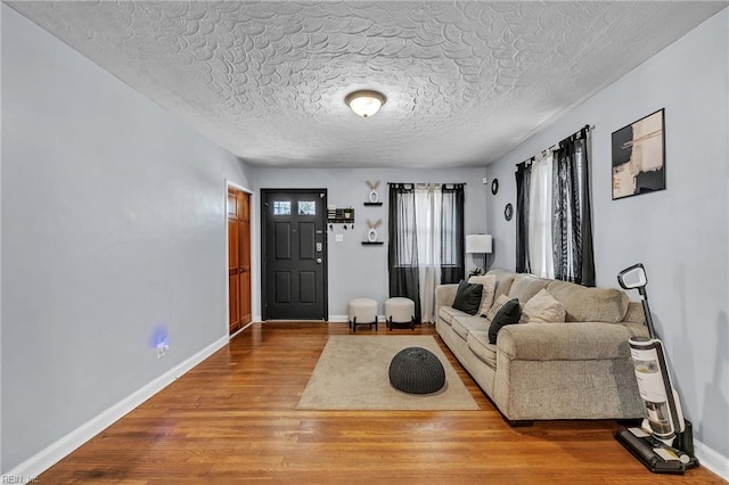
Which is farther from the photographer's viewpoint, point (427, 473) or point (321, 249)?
point (321, 249)

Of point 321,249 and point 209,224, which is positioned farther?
point 321,249

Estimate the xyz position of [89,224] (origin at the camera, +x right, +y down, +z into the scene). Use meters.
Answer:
(-1.84, -0.12, 2.15)

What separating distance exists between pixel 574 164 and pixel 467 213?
2.39 metres

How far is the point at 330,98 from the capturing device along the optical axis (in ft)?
8.79

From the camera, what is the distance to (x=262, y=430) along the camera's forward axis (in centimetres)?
222

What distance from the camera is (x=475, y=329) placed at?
3070mm

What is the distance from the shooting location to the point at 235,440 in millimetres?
2121

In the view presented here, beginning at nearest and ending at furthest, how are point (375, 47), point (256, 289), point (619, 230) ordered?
point (375, 47) < point (619, 230) < point (256, 289)

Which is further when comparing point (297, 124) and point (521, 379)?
point (297, 124)

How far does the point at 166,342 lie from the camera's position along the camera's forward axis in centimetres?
296

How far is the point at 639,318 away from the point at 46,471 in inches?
152

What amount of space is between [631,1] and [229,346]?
4.68 metres

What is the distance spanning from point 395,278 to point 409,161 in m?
1.86

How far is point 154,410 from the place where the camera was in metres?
2.50

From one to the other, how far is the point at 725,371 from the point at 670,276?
1.87ft

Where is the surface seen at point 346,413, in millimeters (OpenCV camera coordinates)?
(-134, 1300, 2432)

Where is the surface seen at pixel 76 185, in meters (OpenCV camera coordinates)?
(-1.85, -0.37, 2.06)

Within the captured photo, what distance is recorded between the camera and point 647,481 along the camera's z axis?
1729mm

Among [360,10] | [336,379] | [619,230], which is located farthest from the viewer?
[336,379]

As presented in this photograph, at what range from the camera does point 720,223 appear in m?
1.75

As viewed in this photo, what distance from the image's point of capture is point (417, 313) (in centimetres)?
516

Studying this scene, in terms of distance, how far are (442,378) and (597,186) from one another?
82.9 inches
